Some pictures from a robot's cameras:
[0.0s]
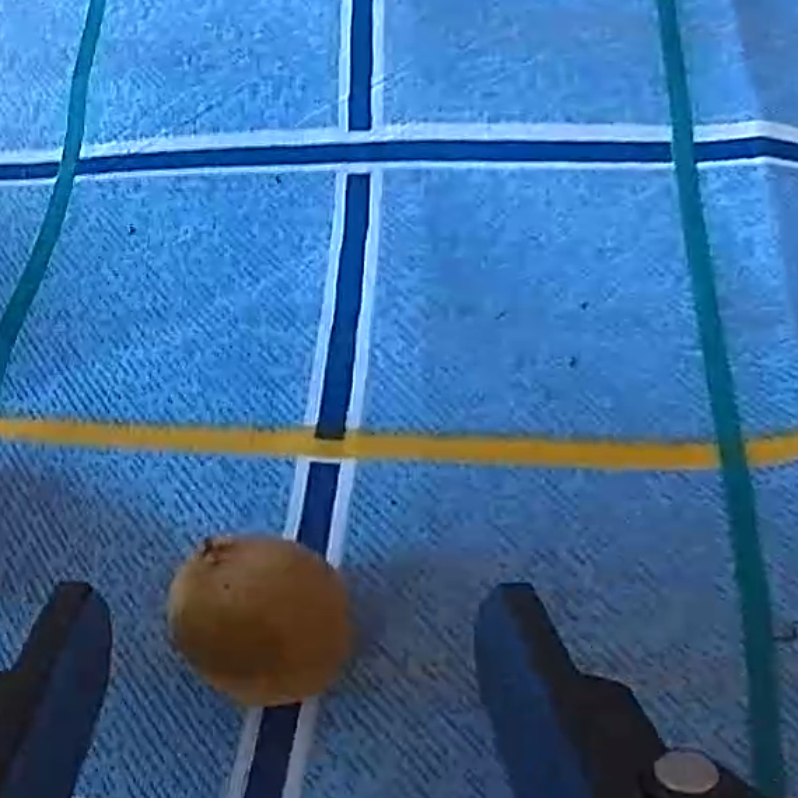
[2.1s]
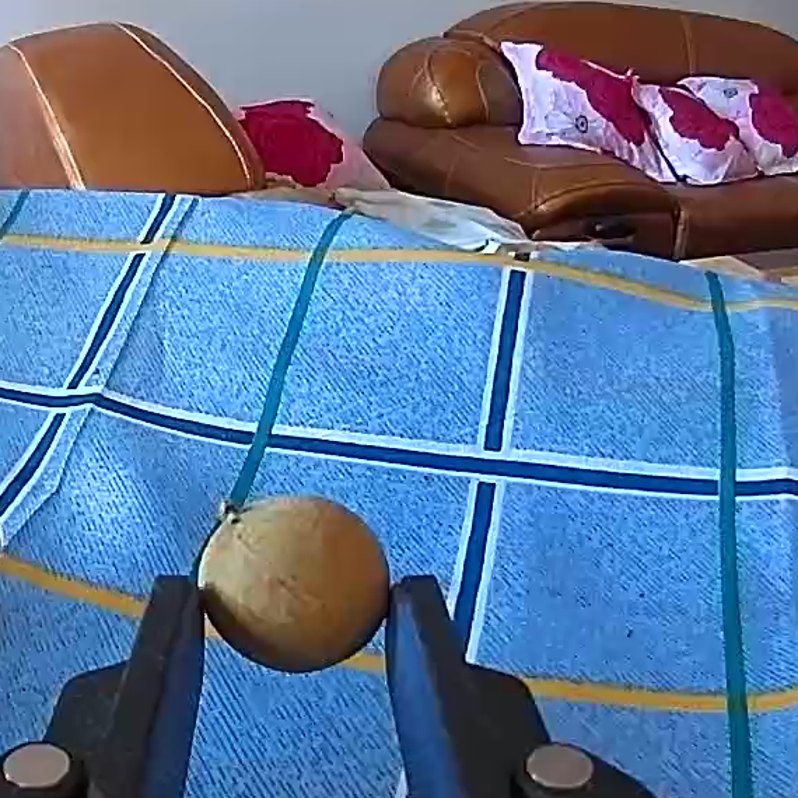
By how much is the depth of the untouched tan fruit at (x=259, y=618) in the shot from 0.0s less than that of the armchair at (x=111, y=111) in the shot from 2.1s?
112.6 cm.
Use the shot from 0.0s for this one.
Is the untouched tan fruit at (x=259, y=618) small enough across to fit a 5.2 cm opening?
Yep.
